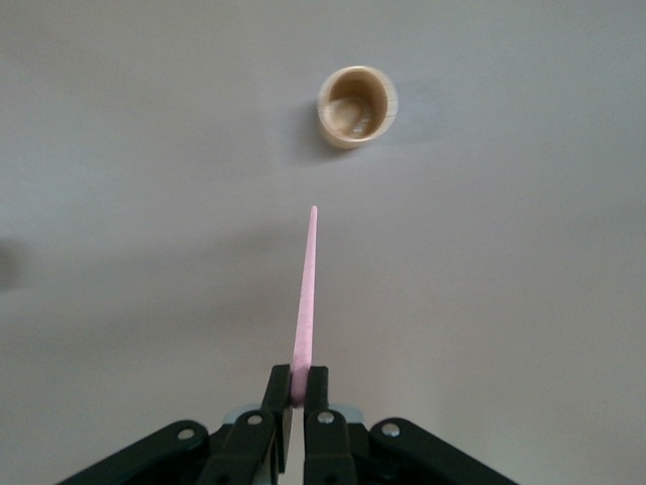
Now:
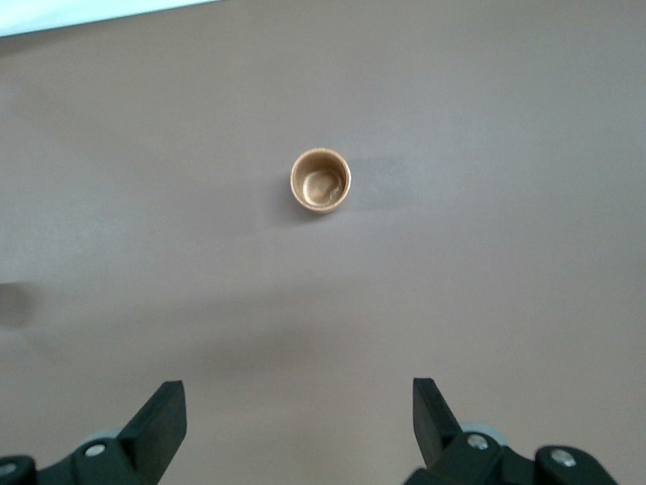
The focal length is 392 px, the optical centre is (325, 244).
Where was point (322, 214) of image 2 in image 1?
[347, 150]
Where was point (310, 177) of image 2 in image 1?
[336, 104]
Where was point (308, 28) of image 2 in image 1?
out of view
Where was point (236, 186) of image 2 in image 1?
[247, 119]
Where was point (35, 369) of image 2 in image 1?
[31, 334]
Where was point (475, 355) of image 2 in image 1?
[511, 298]
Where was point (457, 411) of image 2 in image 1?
[490, 356]
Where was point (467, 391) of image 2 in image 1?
[501, 336]
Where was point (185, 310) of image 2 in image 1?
[195, 264]
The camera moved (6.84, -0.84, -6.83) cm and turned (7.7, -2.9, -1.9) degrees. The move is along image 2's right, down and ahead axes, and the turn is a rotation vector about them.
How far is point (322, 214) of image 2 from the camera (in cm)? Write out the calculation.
Same point in image 1: (347, 150)
Lens distortion: small
Corrected for the turn = (347, 150) rotated by (-7.7, 2.9, 1.9) degrees = (368, 205)
Parallax in x = 368 - 322 = 46 px
Pixels from centre = 368 - 325 = 43 px
Depth = (focal length × move right - pixels from centre × move ahead) / parallax = (392 × 6.84 - 43 × (-6.83)) / 46 = (2681.28 - (-293.69)) / 46 = 2974.97 / 46 = 64.7 cm
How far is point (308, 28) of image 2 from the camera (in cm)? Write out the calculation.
Same point in image 1: out of view, so can't triangulate
Depth ≈ 62.2 cm
